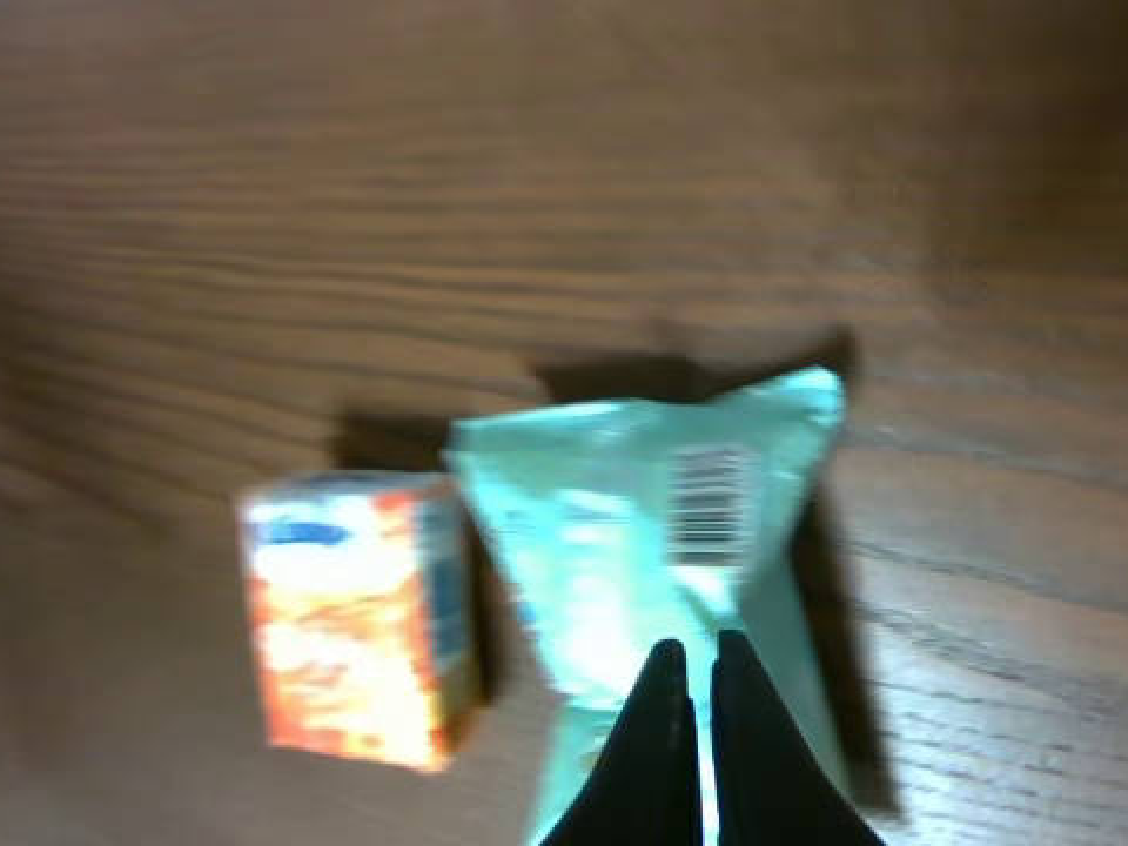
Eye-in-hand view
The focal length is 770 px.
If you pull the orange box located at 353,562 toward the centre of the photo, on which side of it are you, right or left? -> right
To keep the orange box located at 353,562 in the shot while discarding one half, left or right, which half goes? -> right
